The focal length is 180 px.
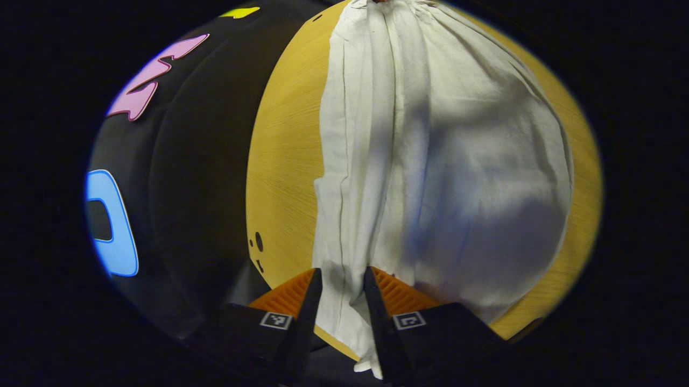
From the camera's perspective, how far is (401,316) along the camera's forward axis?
0.183 ft

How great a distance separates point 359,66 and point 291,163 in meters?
0.16

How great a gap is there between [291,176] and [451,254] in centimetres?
20.9

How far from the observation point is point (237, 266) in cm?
43.3

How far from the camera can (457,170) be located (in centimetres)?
8.1

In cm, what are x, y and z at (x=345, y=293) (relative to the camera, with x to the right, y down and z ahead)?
(0.2, 11.1, 14.7)

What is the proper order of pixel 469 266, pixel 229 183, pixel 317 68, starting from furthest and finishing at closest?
pixel 229 183, pixel 317 68, pixel 469 266

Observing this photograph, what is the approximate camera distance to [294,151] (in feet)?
0.73

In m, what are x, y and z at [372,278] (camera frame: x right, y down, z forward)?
(0.021, 0.067, 0.110)

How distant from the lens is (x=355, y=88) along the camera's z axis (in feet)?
0.43

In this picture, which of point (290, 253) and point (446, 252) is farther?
point (290, 253)

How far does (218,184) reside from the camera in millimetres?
365

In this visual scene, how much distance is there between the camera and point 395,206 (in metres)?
0.12

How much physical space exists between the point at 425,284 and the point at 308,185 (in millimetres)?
163

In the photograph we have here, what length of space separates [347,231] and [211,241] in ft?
1.46

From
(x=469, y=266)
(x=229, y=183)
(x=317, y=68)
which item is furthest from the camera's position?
(x=229, y=183)

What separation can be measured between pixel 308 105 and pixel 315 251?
0.21m

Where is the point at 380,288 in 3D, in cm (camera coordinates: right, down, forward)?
(2.4, 6.7, 9.3)

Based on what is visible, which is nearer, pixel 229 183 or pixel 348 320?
pixel 348 320

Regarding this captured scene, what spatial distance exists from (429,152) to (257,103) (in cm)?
50.5

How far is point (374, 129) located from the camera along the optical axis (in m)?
0.11

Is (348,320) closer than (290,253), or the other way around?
(348,320)

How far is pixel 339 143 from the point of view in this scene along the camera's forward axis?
0.15 meters
